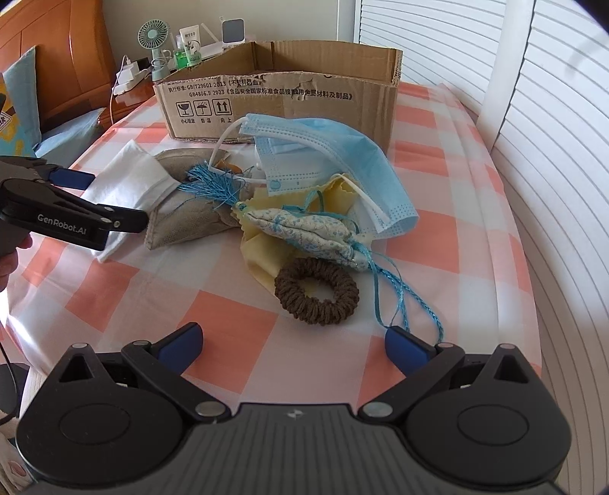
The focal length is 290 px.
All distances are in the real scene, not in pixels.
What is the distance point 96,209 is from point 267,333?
0.461ft

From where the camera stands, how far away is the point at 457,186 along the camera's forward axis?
23.0 centimetres

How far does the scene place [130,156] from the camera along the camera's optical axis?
21.8cm

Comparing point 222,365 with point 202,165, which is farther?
point 202,165

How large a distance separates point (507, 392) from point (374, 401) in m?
0.039

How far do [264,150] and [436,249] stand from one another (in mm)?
139

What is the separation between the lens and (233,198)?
18.8 centimetres

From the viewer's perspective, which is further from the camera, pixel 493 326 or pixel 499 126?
pixel 499 126

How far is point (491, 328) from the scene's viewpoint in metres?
0.150

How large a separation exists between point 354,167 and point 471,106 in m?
0.389

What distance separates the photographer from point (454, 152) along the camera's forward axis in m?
0.268

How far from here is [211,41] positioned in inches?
29.49

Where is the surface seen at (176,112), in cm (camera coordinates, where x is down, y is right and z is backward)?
(-16.5, -13.4, -26.5)

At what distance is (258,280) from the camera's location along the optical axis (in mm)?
181

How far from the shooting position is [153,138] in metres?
0.314

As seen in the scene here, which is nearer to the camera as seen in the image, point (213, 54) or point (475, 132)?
point (475, 132)

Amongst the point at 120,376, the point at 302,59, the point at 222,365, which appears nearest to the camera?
the point at 120,376

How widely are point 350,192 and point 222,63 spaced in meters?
0.322

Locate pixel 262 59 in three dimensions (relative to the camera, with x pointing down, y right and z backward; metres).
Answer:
(-0.350, -0.060, -0.401)

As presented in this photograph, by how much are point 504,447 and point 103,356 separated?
12.3 centimetres

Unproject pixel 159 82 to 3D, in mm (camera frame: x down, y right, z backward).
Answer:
(-200, -154, -245)

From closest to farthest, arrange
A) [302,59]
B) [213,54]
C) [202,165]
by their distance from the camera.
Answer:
[202,165], [302,59], [213,54]

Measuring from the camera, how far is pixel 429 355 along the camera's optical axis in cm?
9.8
